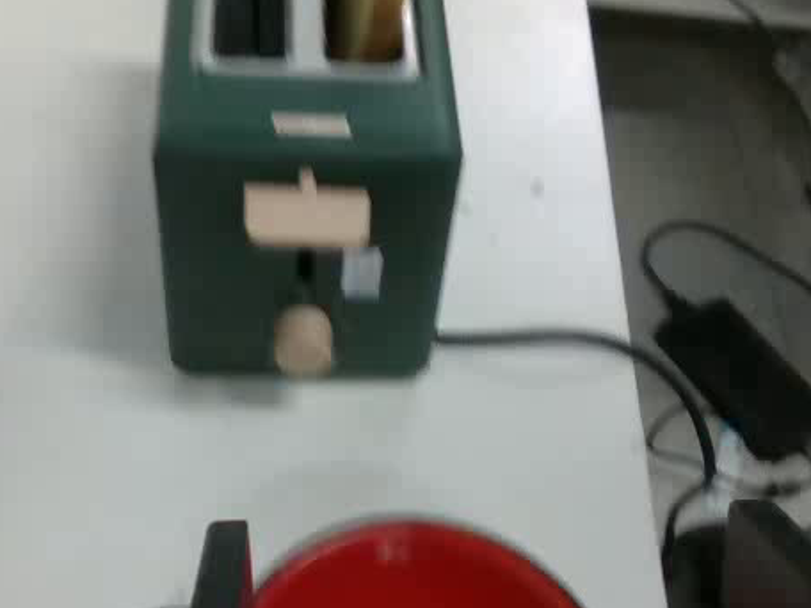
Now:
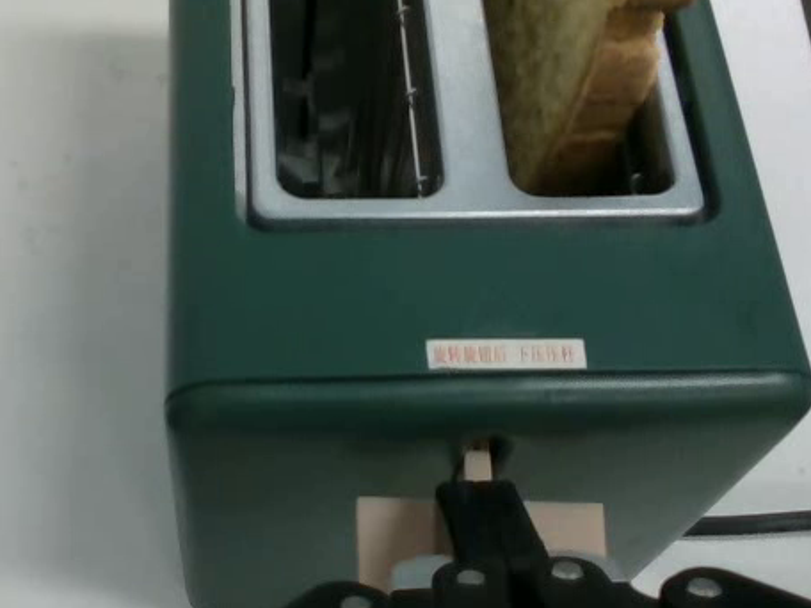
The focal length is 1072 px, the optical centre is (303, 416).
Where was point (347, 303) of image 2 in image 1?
[240, 105]
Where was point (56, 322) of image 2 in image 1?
[98, 219]
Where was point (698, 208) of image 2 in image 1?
[416, 75]
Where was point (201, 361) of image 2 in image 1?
[169, 126]
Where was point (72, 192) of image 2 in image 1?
[112, 150]
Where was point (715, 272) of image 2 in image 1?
[419, 101]
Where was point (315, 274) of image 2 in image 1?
[226, 94]
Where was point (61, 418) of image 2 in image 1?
[99, 269]
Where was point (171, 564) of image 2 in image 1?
[162, 348]
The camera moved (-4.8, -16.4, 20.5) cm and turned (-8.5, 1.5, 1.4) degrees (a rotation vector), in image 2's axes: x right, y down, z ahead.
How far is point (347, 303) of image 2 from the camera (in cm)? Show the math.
Match in image 1: (240, 105)
Lens distortion: small
Corrected for the turn = (240, 105) rotated by (8.5, -1.5, -1.4) degrees = (197, -75)
Parallax in y = -75 - 303 = -378 px
Pixels from centre = -75 - 416 = -491 px
Depth = (focal length · move down - pixels from centre · move ahead) / parallax = (1072 · (-16.4) - (-491) · 20.5) / (-378) = (-17580.8 - (-10065.5)) / (-378) = -7515.3 / (-378) = 19.9 cm
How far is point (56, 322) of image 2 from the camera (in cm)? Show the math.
Match in image 1: (98, 219)
Lens distortion: small
Corrected for the turn = (98, 219) rotated by (8.5, -1.5, -1.4) degrees = (53, 53)
Parallax in y = 53 - 322 = -269 px
Pixels from centre = 53 - 416 = -363 px
Depth = (focal length · move down - pixels from centre · move ahead) / parallax = (1072 · (-16.4) - (-363) · 20.5) / (-269) = (-17580.8 - (-7441.5)) / (-269) = -10139.3 / (-269) = 37.7 cm
